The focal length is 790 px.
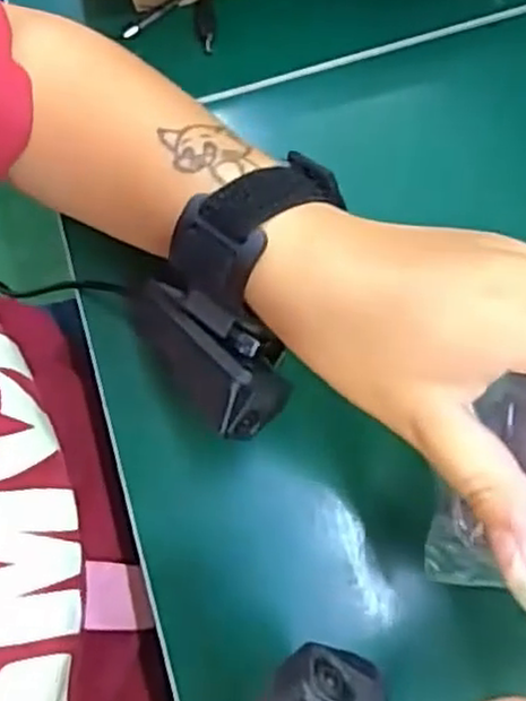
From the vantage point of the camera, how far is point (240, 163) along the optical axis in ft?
0.896

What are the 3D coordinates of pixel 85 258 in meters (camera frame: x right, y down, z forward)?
(-0.081, -0.042, 0.353)

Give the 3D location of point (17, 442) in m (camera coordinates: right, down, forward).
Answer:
(-0.091, 0.034, 0.292)

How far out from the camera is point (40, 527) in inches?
12.47

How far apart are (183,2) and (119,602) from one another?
315mm

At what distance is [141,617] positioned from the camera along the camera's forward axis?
0.429 metres

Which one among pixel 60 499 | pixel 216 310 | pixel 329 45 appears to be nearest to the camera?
pixel 216 310

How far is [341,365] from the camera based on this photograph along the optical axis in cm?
25.1

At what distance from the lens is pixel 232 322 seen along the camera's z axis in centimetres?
28.6

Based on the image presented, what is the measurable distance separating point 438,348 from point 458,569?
86mm

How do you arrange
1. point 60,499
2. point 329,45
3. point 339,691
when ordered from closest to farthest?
1. point 339,691
2. point 60,499
3. point 329,45

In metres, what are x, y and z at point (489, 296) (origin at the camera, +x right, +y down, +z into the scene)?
(0.062, -0.016, 0.227)

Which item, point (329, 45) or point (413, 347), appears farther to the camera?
point (329, 45)

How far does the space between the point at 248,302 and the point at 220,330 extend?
2.4cm

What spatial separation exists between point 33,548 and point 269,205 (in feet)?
0.534

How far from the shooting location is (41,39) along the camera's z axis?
1.036ft

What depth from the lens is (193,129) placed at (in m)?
0.287

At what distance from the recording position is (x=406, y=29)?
40.7 centimetres

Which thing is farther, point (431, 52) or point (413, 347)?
point (431, 52)

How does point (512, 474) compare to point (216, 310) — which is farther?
point (216, 310)

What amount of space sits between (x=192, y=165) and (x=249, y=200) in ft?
0.095

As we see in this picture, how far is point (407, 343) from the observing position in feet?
0.770
